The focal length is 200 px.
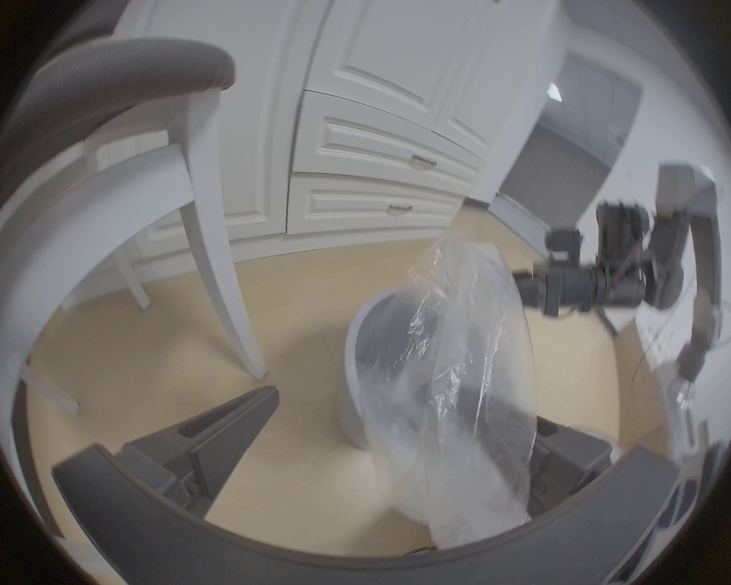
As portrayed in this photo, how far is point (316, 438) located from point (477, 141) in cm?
103.4

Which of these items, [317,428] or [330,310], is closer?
[317,428]

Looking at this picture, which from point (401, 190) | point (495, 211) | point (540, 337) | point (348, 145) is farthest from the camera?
point (495, 211)

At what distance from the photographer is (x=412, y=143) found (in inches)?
18.74

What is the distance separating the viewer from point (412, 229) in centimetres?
82.6

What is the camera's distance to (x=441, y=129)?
487 mm

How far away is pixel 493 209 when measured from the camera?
218.5cm

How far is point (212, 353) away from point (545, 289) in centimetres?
54.5

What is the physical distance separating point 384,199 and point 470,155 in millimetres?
409

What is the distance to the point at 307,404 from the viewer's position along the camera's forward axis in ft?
1.11

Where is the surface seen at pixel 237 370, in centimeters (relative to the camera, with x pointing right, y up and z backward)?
(-25.4, -15.4, -33.7)

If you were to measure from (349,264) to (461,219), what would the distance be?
1.21 meters

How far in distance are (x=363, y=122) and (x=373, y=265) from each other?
43.2cm

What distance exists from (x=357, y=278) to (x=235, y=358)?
15.73 inches

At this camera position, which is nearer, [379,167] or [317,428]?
[317,428]

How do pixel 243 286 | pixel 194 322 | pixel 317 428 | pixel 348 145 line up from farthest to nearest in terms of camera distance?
1. pixel 243 286
2. pixel 348 145
3. pixel 194 322
4. pixel 317 428

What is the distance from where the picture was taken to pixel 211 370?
1.042 feet

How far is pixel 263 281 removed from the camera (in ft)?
1.66

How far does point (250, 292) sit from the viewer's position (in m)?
0.47

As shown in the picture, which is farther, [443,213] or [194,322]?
[443,213]

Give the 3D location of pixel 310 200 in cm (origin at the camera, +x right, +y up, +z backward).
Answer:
(-14.7, 25.0, -49.1)

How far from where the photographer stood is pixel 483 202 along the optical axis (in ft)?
6.56

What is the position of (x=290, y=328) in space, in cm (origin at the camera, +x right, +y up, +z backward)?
(-17.3, -8.2, -43.9)
